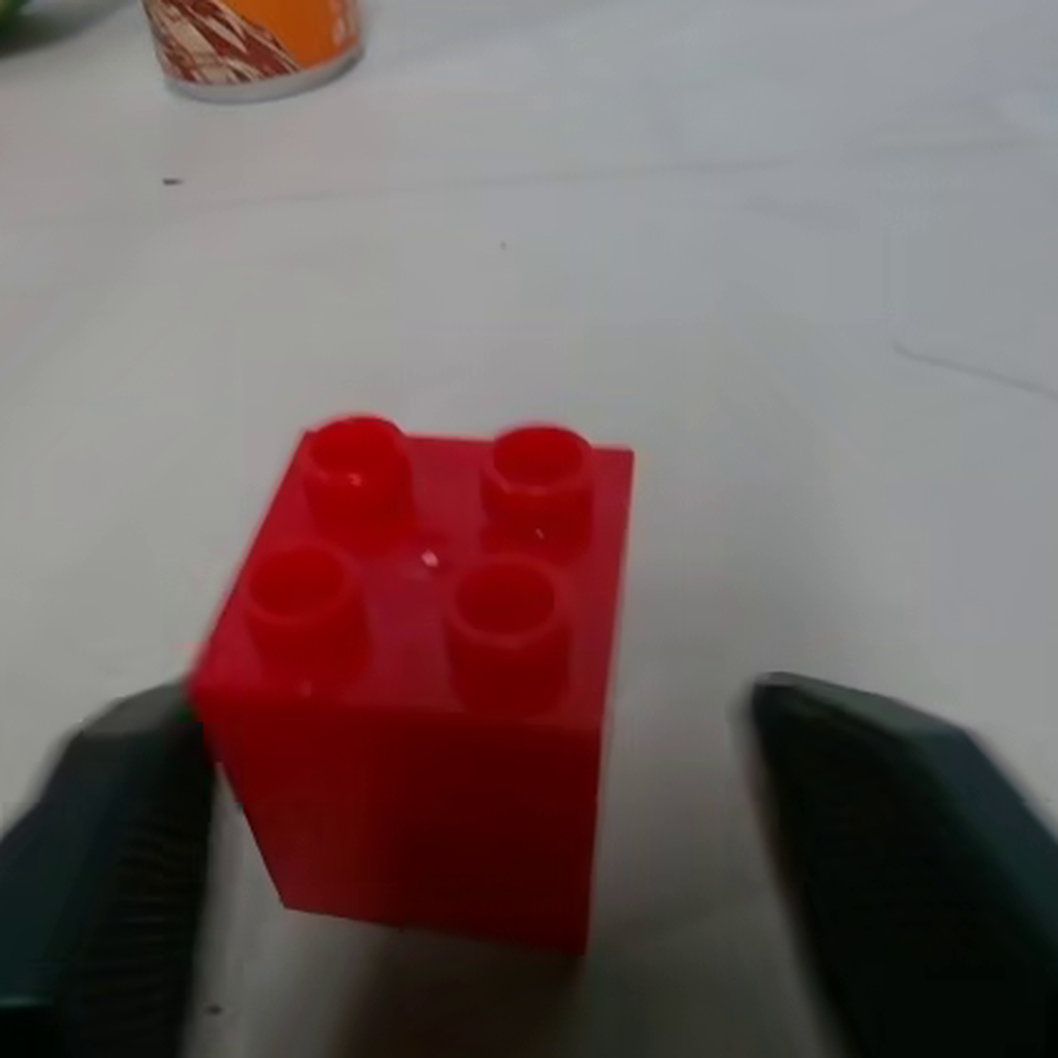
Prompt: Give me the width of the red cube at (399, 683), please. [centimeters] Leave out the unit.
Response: 3.1

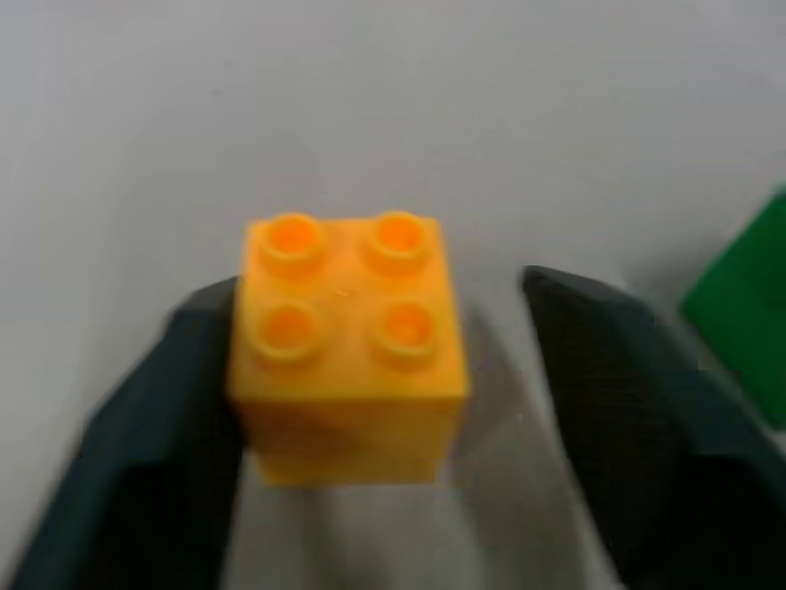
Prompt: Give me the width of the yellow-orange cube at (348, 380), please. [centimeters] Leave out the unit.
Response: 3.3

